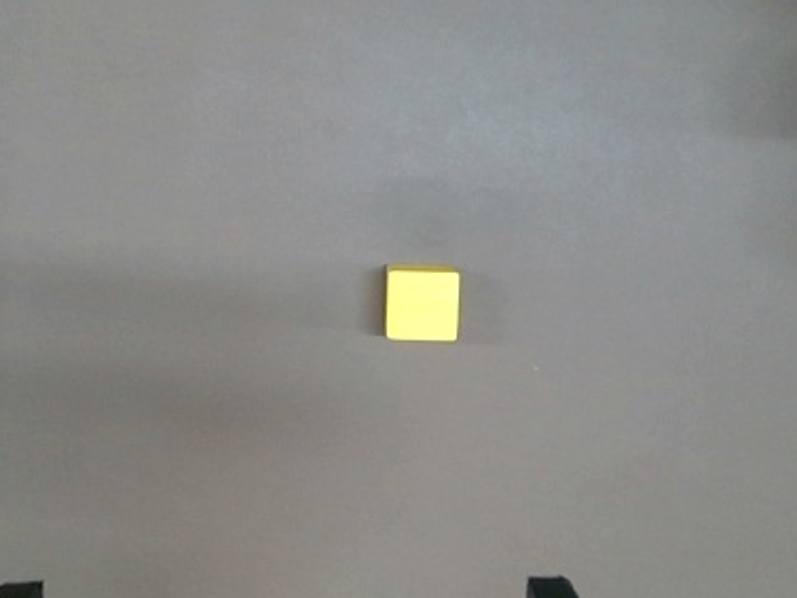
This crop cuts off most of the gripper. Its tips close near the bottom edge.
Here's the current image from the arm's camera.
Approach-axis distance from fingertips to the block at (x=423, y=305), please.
approximately 41.8 cm

